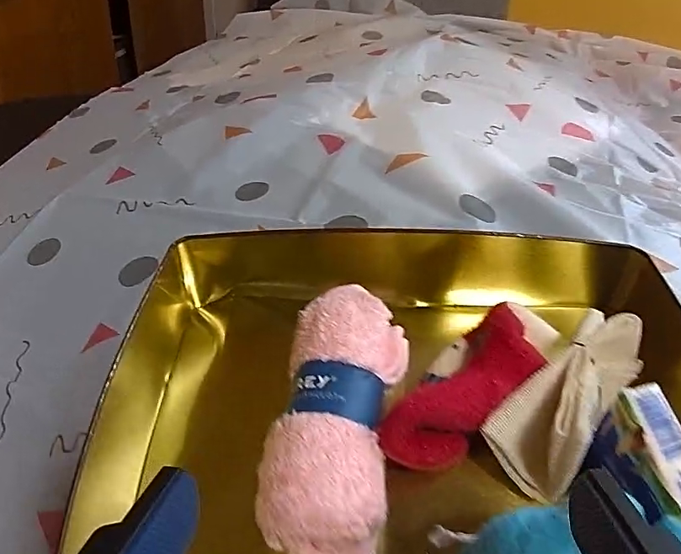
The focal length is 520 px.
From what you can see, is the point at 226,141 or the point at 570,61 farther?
the point at 570,61

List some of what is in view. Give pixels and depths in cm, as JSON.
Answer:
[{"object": "red sock", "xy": [459, 405], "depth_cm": 21.3}, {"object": "gold tin", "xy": [185, 321], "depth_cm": 30.0}, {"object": "rolled pink washcloth", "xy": [332, 430], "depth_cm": 20.0}, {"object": "cream cloth", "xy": [572, 405], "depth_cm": 20.3}]

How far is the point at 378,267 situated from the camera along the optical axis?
29.9cm

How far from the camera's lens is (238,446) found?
240mm

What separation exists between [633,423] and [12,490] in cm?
30.3

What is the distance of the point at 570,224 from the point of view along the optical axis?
371 mm

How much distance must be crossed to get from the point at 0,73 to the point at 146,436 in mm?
961

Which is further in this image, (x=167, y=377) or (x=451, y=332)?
(x=451, y=332)

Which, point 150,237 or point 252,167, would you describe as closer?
point 150,237

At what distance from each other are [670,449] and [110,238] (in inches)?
15.38

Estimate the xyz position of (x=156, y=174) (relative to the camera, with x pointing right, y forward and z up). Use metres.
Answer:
(-0.167, 0.441, 0.094)

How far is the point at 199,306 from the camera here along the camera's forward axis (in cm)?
31.0

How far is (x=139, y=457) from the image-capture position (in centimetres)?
22.7

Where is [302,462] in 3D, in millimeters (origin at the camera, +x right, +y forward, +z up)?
(-15, 191, -72)

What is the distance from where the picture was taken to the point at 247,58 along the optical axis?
0.736m

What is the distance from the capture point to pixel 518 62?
0.580m

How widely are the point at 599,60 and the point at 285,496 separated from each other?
0.883m

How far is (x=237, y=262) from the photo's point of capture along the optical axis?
0.983ft
